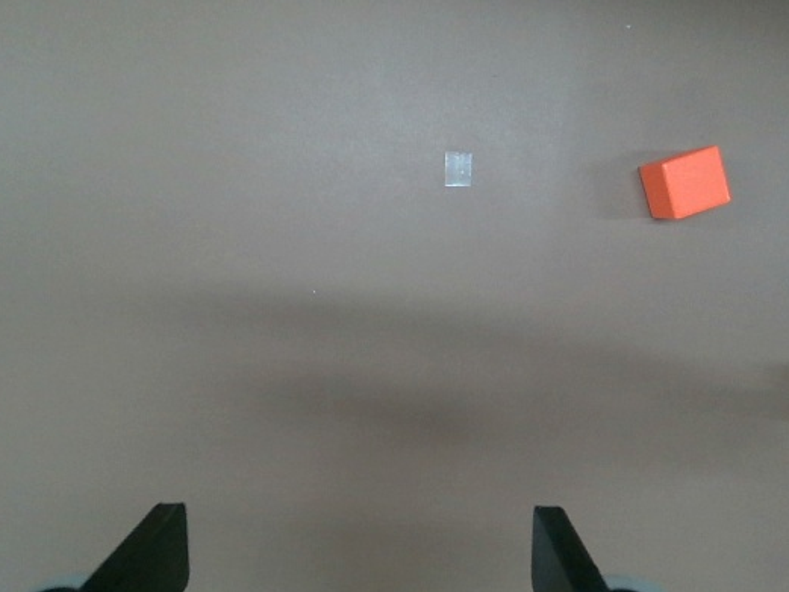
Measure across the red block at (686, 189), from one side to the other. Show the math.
True size ≈ 5.1 cm
Edges: (677, 155), (694, 214)
Apparent size = sqrt((694 - 677)^2 + (214 - 155)^2) = 61 px
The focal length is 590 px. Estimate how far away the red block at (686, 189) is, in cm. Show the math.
Depth = focal length * true size / apparent size = 590 * 5.1 / 61 = 49.3 cm
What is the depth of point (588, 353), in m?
0.550
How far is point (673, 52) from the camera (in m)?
0.505
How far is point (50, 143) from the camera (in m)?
0.517
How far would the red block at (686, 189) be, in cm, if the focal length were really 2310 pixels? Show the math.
Depth = focal length * true size / apparent size = 2310 * 5.1 / 61 = 193.1 cm
